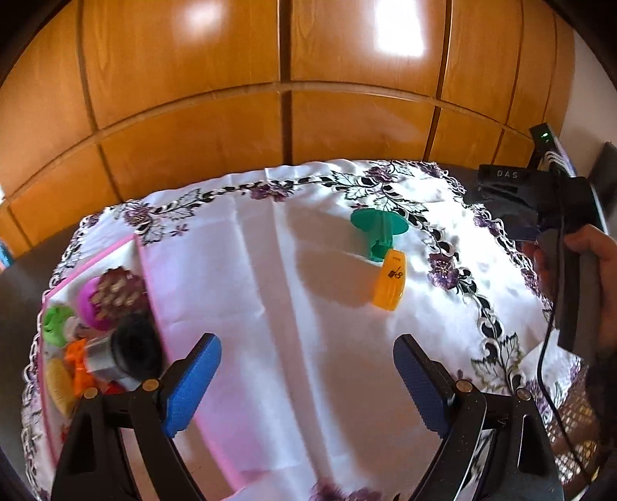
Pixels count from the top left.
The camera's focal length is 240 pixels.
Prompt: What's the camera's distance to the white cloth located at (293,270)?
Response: About 24.5 cm

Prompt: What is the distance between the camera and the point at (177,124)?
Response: About 32.0 cm

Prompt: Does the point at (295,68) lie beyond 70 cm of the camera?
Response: No

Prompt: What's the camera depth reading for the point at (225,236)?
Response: About 27.7 cm

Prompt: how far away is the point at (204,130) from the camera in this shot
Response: About 35.0 cm

